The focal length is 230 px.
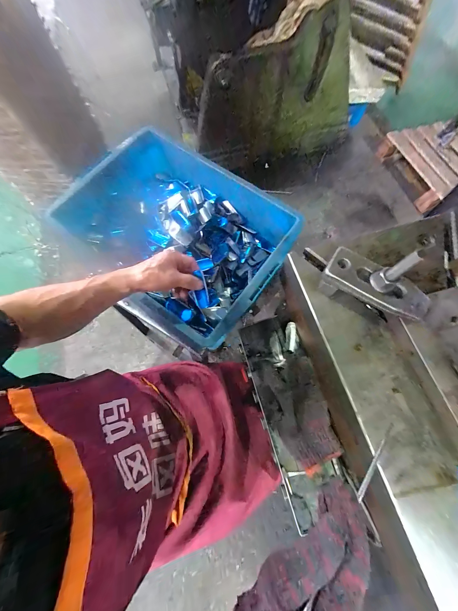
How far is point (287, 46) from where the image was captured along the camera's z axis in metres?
1.10

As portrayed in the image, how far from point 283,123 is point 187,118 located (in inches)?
35.97

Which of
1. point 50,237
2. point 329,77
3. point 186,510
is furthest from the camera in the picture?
point 50,237

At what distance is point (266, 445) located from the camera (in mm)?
581

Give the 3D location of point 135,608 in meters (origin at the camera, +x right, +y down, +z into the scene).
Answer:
(-0.332, 1.077, 0.823)

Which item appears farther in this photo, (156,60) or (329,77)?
(156,60)

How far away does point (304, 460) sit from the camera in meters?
0.42

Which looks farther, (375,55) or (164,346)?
(375,55)

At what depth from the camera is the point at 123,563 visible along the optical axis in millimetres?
244

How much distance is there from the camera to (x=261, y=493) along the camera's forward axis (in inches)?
21.09

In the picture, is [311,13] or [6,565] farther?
[311,13]

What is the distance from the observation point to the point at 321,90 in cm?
128.8

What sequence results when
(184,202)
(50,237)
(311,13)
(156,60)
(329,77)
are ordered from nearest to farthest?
(184,202), (311,13), (329,77), (50,237), (156,60)

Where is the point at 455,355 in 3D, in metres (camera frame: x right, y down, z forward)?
(0.323, 0.071, 0.329)

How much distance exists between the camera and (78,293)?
365mm

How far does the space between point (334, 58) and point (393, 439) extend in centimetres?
166.3

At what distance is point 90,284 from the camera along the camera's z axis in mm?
369

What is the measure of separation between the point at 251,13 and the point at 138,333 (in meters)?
1.56

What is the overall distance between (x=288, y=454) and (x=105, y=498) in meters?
0.33

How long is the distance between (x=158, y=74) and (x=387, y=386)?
249.6 centimetres

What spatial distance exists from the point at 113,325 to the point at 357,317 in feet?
4.00

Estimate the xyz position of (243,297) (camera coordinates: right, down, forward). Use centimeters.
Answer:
(2.8, -1.5, 45.3)

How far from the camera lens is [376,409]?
34.4cm
